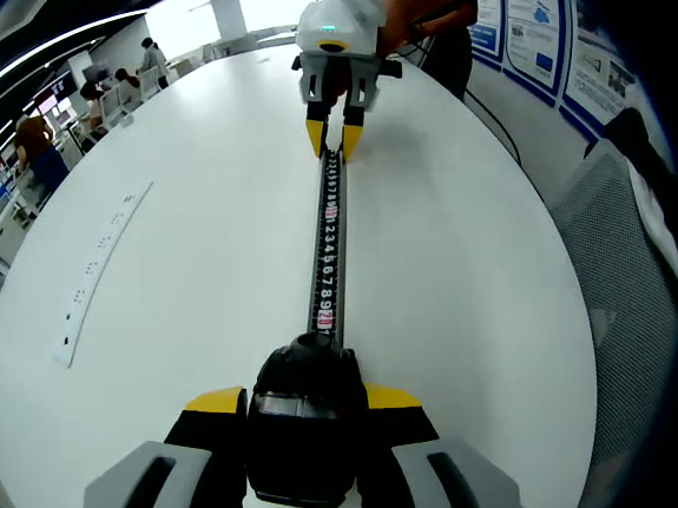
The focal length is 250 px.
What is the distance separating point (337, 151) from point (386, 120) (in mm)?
147

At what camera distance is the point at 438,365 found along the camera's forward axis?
0.517ft

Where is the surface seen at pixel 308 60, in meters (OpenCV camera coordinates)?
(-0.027, -0.216, 0.218)

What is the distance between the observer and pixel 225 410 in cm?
7.2

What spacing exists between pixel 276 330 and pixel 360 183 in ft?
0.576

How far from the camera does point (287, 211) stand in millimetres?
243

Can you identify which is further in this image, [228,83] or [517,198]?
[228,83]

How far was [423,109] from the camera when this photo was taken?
403mm

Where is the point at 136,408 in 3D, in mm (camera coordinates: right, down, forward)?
(-165, 128, 127)

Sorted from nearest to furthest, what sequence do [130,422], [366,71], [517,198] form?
1. [130,422]
2. [366,71]
3. [517,198]

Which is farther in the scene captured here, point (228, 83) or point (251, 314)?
point (228, 83)

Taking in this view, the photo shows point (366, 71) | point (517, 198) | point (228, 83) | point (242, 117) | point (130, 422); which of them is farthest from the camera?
point (228, 83)

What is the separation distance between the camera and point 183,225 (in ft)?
0.785

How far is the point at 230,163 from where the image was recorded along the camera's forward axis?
30.3 cm

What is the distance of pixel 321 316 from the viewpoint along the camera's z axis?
173 mm

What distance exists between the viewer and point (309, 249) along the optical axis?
21.6cm

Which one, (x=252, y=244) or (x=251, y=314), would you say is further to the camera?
(x=252, y=244)

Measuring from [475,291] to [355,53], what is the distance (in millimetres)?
255

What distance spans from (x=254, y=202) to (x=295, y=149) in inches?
4.25

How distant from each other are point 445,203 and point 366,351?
0.574ft

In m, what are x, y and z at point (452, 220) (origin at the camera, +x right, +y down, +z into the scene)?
(0.114, -0.034, 0.234)

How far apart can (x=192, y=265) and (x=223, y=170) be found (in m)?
0.150

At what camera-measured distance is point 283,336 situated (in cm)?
17.2
